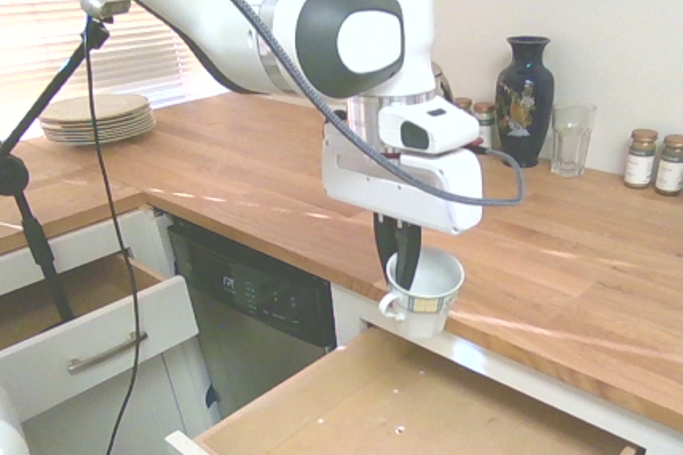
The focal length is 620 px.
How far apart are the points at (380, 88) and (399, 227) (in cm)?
14.6
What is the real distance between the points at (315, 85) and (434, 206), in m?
0.164
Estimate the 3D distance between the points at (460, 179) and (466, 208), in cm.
2.9
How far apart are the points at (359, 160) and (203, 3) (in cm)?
20.2
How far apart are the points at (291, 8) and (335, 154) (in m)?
0.206
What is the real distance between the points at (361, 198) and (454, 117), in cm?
14.2
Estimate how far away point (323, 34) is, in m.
0.468
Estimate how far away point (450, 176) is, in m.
0.564
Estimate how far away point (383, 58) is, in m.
0.508
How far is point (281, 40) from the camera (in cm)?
47.8
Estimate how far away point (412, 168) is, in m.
0.603
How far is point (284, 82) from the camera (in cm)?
50.8
